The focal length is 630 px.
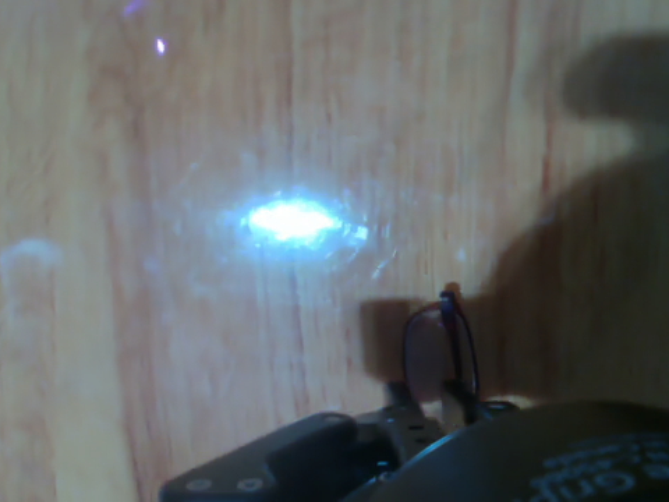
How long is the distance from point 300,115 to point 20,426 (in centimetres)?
17.8

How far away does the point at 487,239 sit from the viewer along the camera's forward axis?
235 mm

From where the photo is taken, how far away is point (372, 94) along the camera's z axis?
234 mm

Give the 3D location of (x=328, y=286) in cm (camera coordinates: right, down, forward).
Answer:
(-0.2, 1.4, 24.5)

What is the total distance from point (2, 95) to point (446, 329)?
199mm

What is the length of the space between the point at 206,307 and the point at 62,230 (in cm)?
6.8

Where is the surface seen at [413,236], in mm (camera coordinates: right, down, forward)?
(30, -6, 238)

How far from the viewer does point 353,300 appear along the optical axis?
24.4cm

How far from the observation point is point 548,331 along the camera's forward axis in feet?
0.78

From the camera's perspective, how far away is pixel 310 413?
0.827 feet

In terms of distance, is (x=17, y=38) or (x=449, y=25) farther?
(x=17, y=38)

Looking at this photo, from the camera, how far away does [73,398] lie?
0.865 ft

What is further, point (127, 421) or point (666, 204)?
point (127, 421)

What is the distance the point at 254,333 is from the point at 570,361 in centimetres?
12.1

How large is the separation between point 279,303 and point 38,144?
4.59 inches

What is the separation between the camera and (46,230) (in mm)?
256

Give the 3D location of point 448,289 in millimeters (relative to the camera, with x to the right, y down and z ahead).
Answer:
(43, 14, 239)

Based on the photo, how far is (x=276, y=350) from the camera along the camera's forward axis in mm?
250

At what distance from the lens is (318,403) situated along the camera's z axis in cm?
25.1

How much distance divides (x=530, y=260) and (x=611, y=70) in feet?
0.23

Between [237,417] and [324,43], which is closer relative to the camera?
[324,43]
